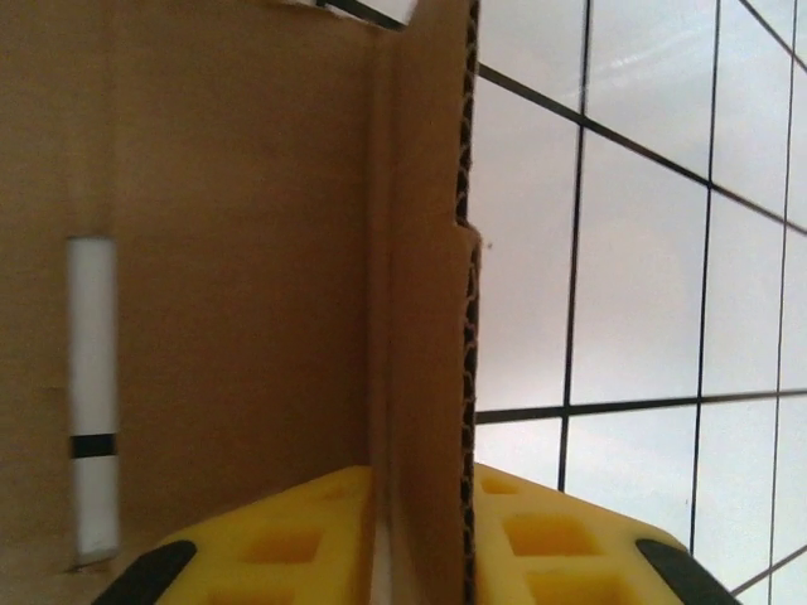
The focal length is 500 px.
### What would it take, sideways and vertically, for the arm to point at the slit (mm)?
57 millimetres left, 20 millimetres up

